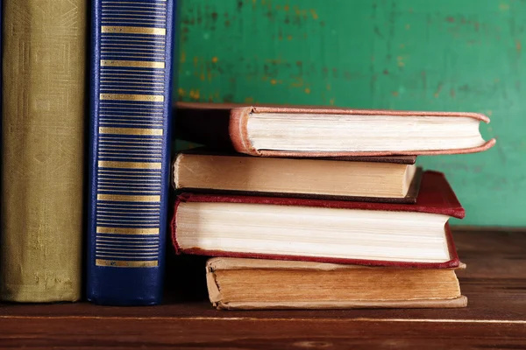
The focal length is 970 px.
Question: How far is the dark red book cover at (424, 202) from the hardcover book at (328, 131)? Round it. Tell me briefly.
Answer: About 6 centimetres apart.

